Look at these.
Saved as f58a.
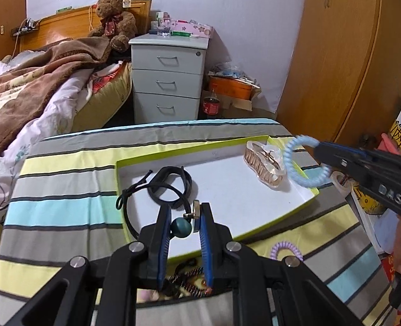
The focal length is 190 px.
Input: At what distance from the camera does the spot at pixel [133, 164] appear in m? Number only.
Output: 0.265
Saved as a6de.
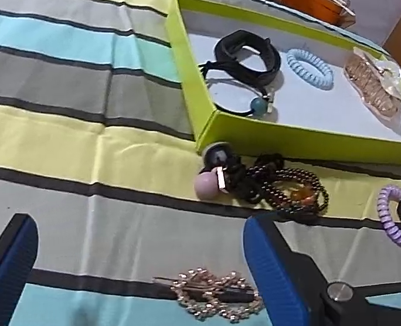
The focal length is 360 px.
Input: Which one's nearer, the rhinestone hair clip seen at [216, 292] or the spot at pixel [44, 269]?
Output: spot at pixel [44, 269]
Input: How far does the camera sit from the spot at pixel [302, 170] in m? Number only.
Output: 0.253
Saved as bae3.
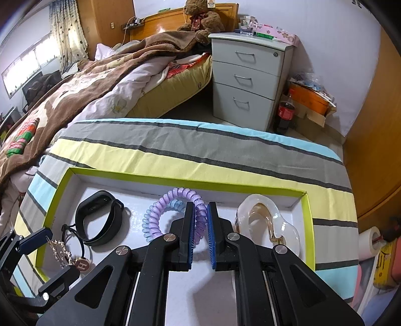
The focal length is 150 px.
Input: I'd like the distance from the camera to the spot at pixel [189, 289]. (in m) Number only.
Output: 0.102
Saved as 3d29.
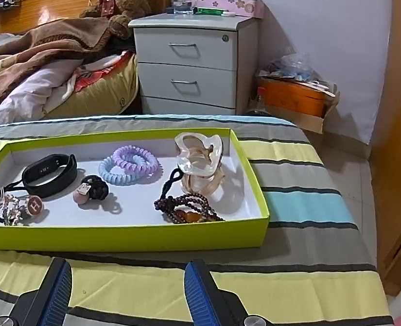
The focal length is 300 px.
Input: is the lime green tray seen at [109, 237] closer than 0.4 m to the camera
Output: Yep.
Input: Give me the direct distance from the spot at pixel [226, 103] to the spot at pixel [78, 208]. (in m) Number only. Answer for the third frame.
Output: 0.927
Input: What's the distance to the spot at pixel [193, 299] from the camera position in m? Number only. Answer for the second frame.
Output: 0.166
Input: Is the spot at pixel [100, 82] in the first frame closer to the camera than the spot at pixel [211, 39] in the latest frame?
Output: Yep.
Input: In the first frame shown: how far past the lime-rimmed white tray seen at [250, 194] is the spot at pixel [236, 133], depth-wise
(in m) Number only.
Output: 0.115
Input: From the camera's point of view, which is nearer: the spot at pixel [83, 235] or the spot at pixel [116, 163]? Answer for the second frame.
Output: spot at pixel [83, 235]
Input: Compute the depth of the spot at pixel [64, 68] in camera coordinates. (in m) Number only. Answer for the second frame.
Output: 0.229
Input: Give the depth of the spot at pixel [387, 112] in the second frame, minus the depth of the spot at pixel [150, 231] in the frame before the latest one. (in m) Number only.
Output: 0.220
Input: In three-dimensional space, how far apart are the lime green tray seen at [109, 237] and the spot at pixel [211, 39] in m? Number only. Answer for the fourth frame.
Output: 0.877
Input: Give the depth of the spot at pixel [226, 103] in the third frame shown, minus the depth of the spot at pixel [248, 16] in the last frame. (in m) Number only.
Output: -0.231
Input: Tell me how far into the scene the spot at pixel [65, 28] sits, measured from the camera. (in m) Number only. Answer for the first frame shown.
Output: 1.008
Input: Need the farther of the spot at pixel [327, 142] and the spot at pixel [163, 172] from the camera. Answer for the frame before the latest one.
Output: spot at pixel [327, 142]
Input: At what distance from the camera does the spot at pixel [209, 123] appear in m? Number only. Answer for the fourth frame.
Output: 0.424
